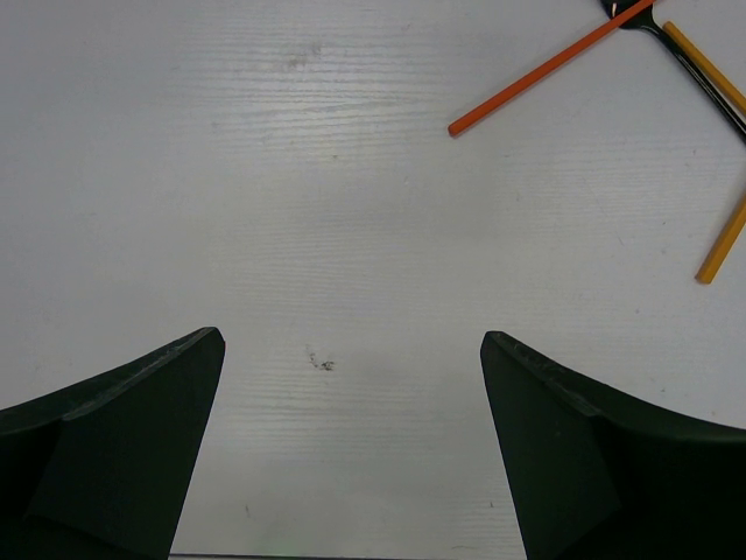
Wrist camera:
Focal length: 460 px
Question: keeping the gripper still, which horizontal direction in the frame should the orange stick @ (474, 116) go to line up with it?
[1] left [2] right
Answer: [1]

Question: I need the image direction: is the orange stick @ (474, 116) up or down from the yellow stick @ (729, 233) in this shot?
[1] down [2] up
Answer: [2]

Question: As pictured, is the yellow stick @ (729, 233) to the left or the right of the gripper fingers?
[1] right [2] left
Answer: [1]

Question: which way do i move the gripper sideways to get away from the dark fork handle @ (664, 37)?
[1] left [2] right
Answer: [1]

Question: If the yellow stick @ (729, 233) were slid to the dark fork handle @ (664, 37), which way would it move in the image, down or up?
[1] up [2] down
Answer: [1]

